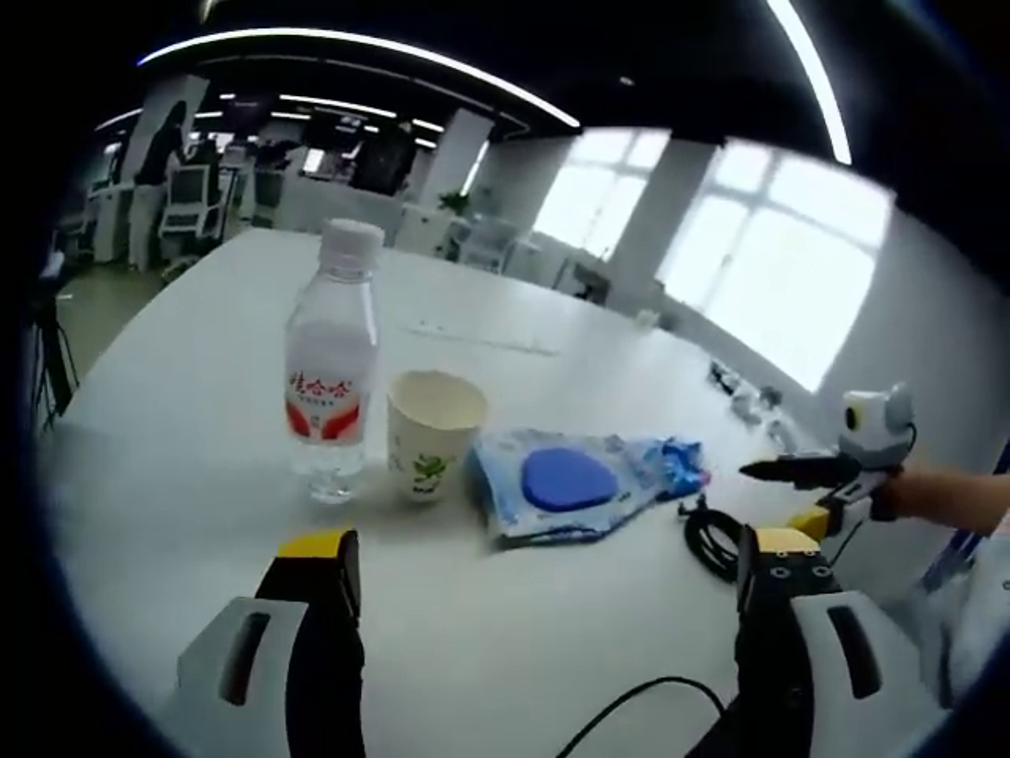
Operator: Give me the range from the camera to the paper cup near (436,409).
Robot: About 24.5 centimeters
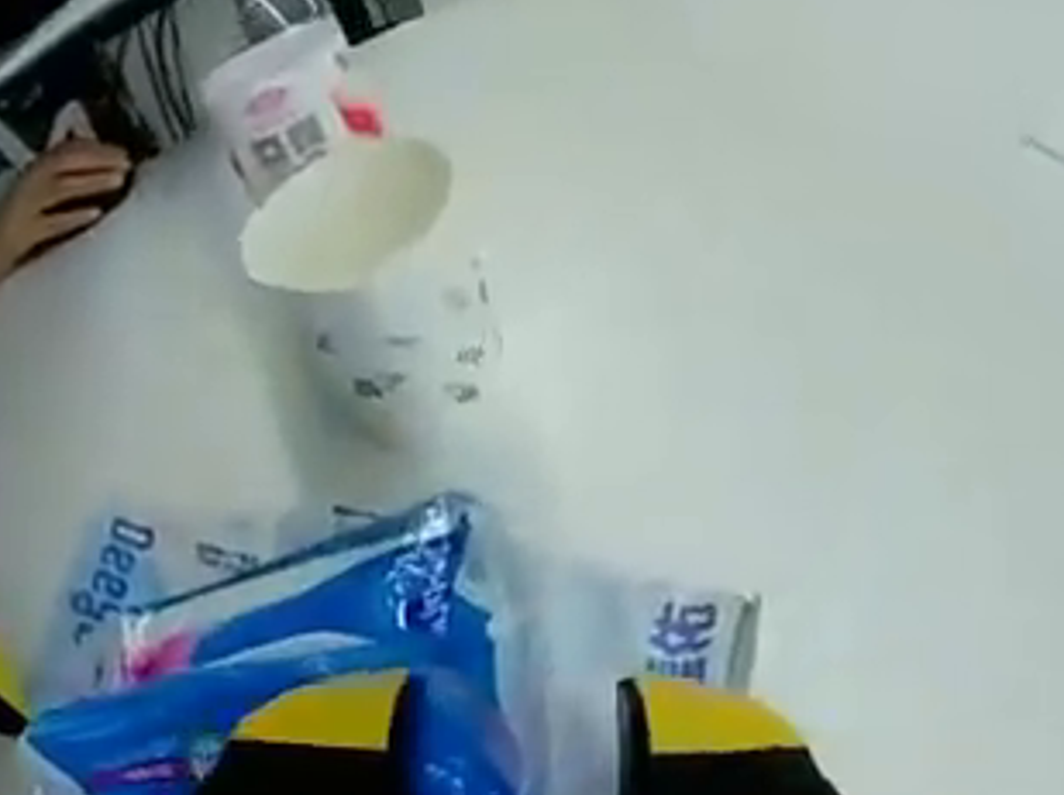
Operator: Give me the range from the camera to the paper cup near (390,301).
Robot: About 18.0 centimeters
